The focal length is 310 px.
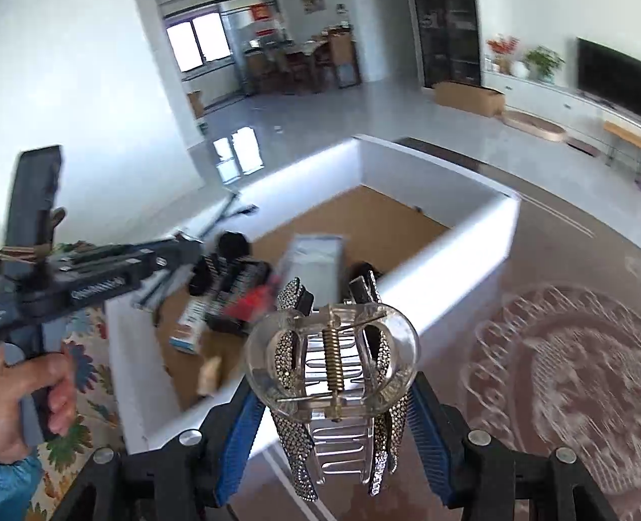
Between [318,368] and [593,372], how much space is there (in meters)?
0.368

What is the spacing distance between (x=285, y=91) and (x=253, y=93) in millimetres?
825

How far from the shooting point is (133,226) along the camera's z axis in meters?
1.890

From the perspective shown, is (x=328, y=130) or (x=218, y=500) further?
(x=328, y=130)

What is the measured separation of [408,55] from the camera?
3.881 meters

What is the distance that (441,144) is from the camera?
2.017 metres

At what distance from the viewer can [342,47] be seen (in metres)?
3.561

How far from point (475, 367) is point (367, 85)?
4398 mm

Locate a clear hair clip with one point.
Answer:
(335, 355)

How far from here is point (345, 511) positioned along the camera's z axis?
0.213 metres

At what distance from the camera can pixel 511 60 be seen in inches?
81.58

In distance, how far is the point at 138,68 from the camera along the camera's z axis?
1430 millimetres

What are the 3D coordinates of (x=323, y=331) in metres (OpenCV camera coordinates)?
(0.001, 0.023, 0.101)

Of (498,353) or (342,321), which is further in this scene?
(498,353)

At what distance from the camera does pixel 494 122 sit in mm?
2221

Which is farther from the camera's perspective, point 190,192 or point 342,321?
point 190,192

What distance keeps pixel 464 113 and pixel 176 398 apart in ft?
10.007

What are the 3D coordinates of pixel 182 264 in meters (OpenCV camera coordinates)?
(-0.145, 0.002, 0.303)
